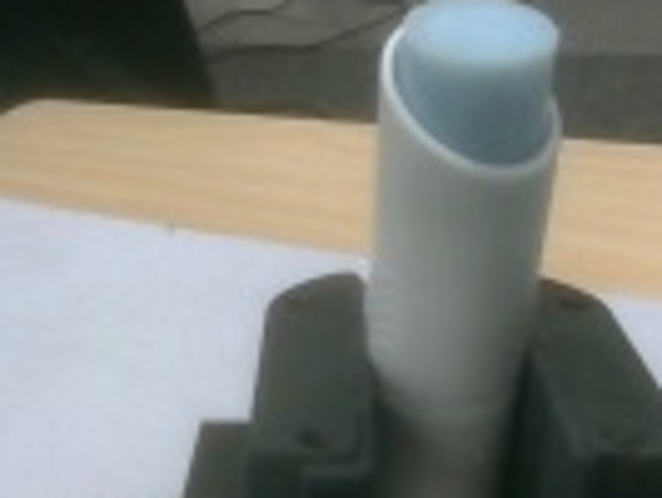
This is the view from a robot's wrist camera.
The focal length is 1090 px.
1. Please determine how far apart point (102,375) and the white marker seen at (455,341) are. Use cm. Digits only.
27.7
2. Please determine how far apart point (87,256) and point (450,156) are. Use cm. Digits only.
34.1
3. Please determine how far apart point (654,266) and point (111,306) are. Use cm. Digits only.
18.2
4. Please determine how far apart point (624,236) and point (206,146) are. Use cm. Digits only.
19.8
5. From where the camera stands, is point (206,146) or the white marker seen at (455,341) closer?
white marker seen at (455,341)
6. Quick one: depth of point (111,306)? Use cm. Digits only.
37.6
